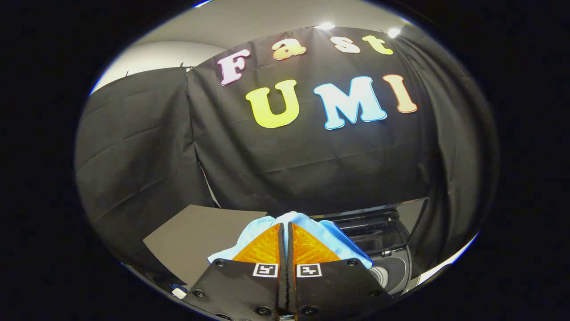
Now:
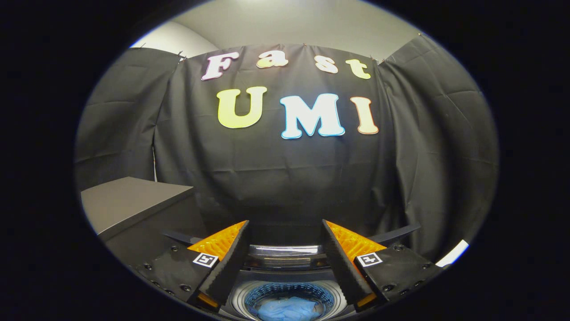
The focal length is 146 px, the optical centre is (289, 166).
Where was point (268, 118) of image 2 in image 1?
[307, 111]
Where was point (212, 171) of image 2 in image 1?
[264, 172]
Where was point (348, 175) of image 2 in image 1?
[395, 158]
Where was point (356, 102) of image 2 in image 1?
[389, 81]
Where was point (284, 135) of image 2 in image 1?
[327, 126]
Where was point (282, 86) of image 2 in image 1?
[310, 75]
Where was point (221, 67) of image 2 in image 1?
[236, 67]
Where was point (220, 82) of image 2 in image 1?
[243, 84]
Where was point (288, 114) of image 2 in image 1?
[327, 104]
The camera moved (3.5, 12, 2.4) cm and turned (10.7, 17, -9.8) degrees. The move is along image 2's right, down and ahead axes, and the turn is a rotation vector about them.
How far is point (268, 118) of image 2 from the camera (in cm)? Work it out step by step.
Match in image 1: (307, 111)
Lens distortion: too large to triangulate
Depth ≈ 80.8 cm
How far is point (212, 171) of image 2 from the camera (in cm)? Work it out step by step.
Match in image 1: (264, 172)
Lens distortion: too large to triangulate
Depth ≈ 80.6 cm
